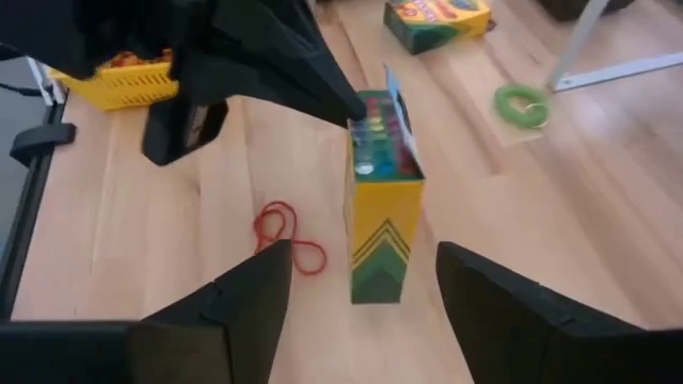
The lateral move that lines the hand up with the box seen at 425,21 is 8.3 centimetres right.
Ignoring sideways offset, the box seen at 425,21 is ahead of the fingertips along the gripper's axis by 32.3 centimetres.
The gripper's vertical error to the box seen at 425,21, expressed in its own frame, is 10.0 centimetres up.
